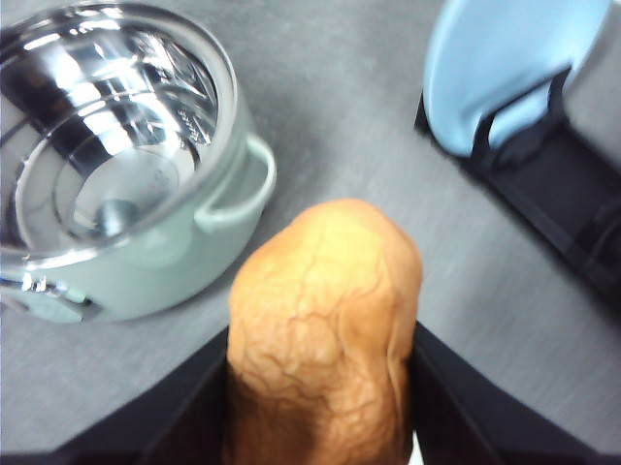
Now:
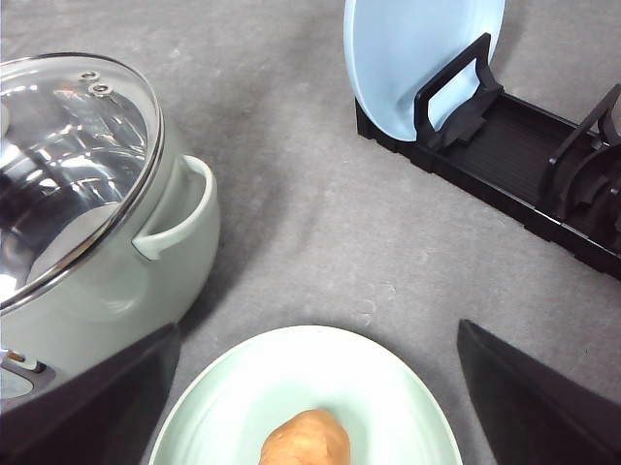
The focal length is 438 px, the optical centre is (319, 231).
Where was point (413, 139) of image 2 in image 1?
[467, 153]
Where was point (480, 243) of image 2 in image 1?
[505, 270]
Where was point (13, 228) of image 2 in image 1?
[71, 155]
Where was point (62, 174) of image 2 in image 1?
[124, 111]
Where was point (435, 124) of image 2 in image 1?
[493, 141]
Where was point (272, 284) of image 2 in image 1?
hidden
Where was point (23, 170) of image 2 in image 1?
[86, 99]
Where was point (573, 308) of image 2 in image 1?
[574, 353]
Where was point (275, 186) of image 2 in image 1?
[322, 164]
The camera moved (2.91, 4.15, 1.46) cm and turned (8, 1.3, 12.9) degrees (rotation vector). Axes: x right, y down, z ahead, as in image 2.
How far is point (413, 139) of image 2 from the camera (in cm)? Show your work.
Match in image 1: (467, 153)
Lens distortion: small
Corrected for the turn = (467, 153) rotated by (-8, -1.3, -12.9) degrees = (440, 186)
Disparity in y = 186 - 139 = 47 px
Pixels from centre = 186 - 231 = -45 px
Depth = (focal length · move down - pixels from centre · move ahead) / disparity = (438 · 4.15 - (-45) · 1.46) / 47 = (1817.7 - (-65.7)) / 47 = 1883.4 / 47 = 40.1 cm
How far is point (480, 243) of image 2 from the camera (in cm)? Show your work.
Match in image 1: (505, 270)
Lens distortion: small
Corrected for the turn = (505, 270) rotated by (-8, -1.3, -12.9) degrees = (507, 289)
Disparity in y = 289 - 243 = 46 px
Pixels from centre = 289 - 231 = 58 px
Depth = (focal length · move down - pixels from centre · move ahead) / disparity = (438 · 4.15 - 58 · 1.46) / 46 = (1817.7 - 84.68) / 46 = 1733.02 / 46 = 37.7 cm
